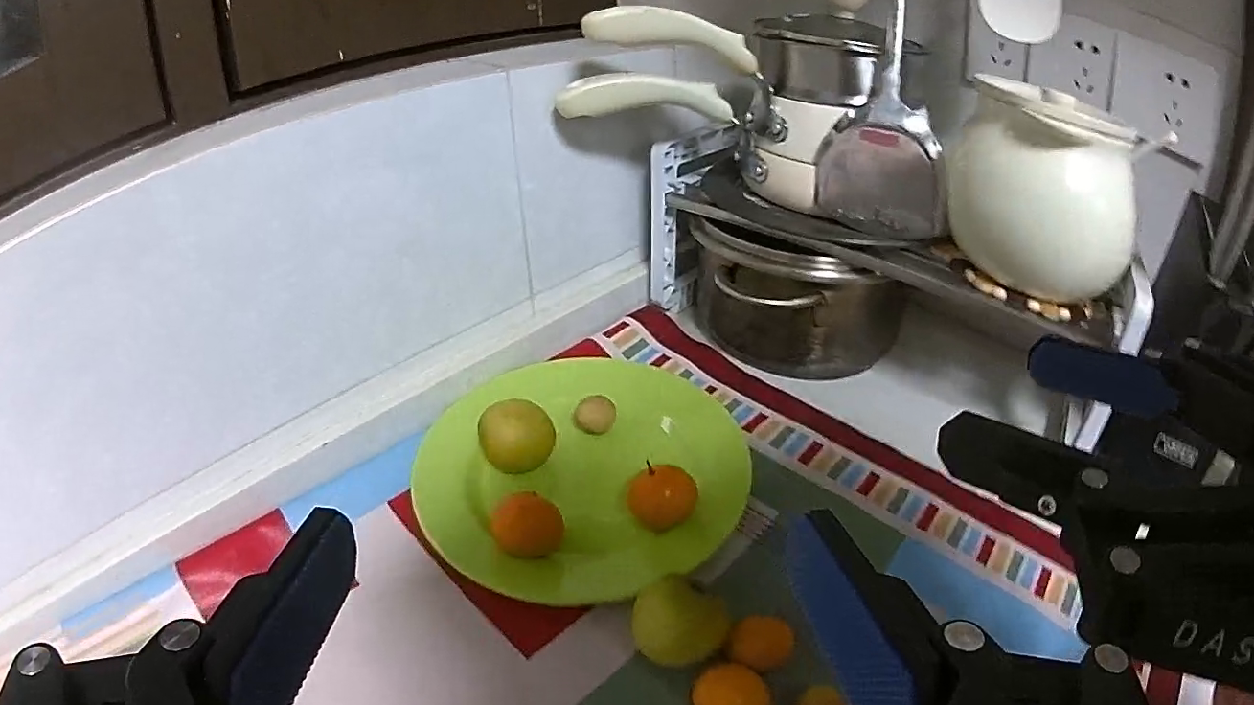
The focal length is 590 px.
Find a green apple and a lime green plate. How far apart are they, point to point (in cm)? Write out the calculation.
Green apple: pixel (517, 434), depth ≈ 37.1 cm
Lime green plate: pixel (679, 417), depth ≈ 41.6 cm
Offset in the image plane ≈ 11.2 cm
Depth offset = 41.6 - 37.1 = 4.5 cm
Straight-line distance = √(offset in the image plane² + depth offset²) = √(11.2² + 4.5²) = 12.1 cm
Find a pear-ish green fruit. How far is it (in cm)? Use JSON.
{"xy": [676, 622], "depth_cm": 25.3}
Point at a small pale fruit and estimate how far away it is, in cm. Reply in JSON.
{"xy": [595, 414], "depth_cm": 41.3}
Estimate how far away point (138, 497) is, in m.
0.295
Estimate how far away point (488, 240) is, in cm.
42.6
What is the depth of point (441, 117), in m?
0.357
